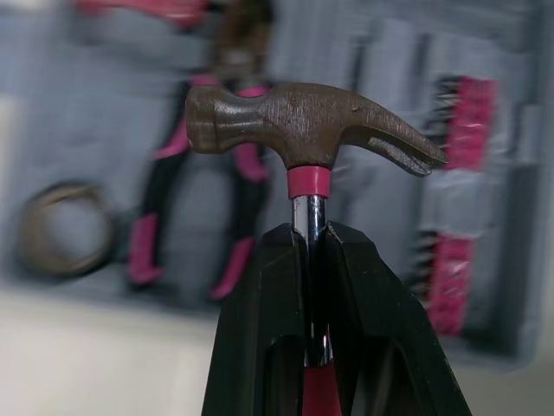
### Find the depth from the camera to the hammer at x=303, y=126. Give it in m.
Somewhere near 0.097 m.

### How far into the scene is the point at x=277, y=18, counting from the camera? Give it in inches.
I'd estimate 6.8 in.

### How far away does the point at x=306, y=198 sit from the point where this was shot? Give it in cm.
Close to 9.7 cm.

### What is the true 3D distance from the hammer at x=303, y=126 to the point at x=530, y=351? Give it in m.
Looks like 0.155 m.

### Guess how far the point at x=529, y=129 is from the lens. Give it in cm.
The camera is 17.8 cm from the point at x=529, y=129.

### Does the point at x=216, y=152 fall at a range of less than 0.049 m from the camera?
No

